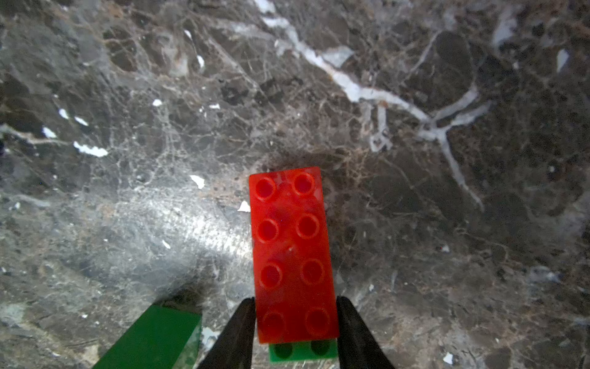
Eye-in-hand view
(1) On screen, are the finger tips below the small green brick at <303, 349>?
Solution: No.
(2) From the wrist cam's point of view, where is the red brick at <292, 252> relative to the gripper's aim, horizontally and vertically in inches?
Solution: 0.0 in left and 1.1 in up.
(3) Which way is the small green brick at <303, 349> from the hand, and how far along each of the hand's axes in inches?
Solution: 0.2 in right, 0.3 in down and 0.5 in back in the hand's frame.
